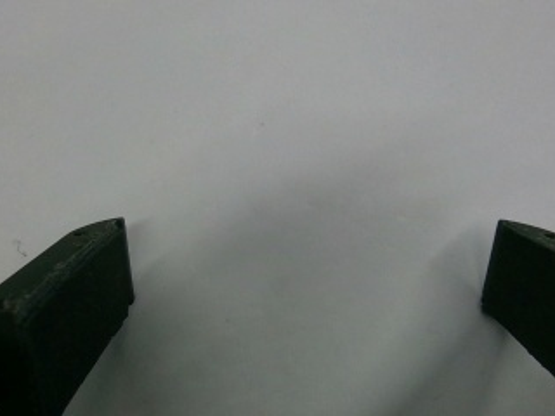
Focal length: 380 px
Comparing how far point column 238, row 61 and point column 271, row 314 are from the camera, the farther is point column 238, row 61.
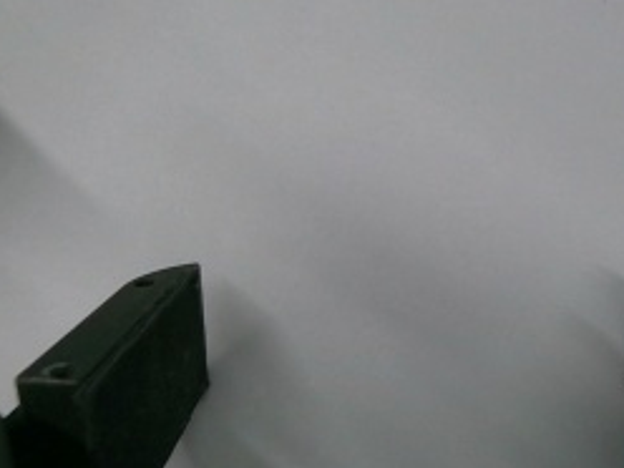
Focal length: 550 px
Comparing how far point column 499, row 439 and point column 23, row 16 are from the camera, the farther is point column 23, row 16.
